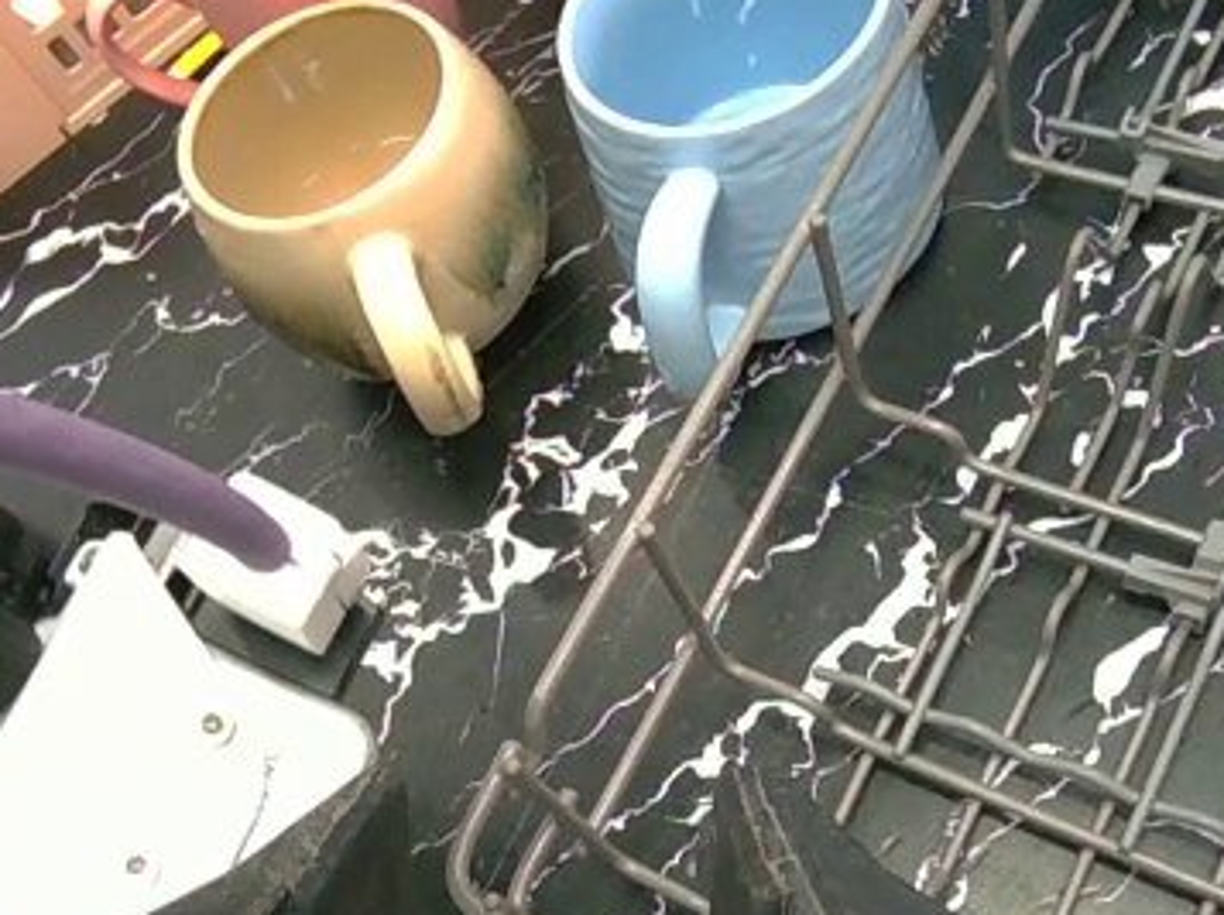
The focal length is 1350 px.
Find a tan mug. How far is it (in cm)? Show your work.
Position in the image: (351, 131)
Edge pixels: (202, 87), (531, 284)
Apparent size = √((531 − 202)² + (284 − 87)²) = 383 px
Real size ≈ 11.1 cm
Depth = focal length × real size / apparent size = 1350 × 11.1 / 383 = 39.1 cm
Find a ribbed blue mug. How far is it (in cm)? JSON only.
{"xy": [725, 42], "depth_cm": 39.6}
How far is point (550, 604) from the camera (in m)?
0.394
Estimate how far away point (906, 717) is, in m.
0.350
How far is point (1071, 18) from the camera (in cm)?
42.7
